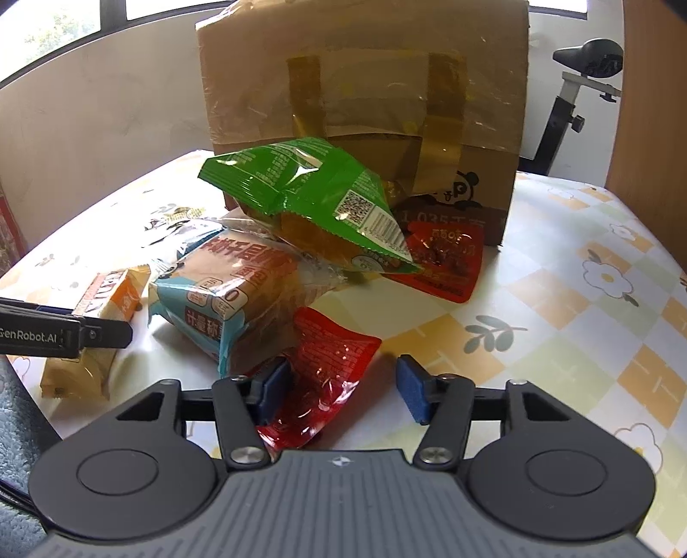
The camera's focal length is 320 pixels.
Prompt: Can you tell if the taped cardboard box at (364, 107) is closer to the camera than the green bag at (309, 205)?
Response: no

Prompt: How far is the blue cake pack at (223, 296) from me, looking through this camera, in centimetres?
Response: 15.1 cm

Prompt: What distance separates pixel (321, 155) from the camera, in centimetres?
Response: 18.0 cm

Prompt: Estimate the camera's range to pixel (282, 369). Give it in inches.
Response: 4.6 in

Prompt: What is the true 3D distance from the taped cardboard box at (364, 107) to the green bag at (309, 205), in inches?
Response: 4.8 in

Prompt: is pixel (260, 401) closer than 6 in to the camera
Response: yes

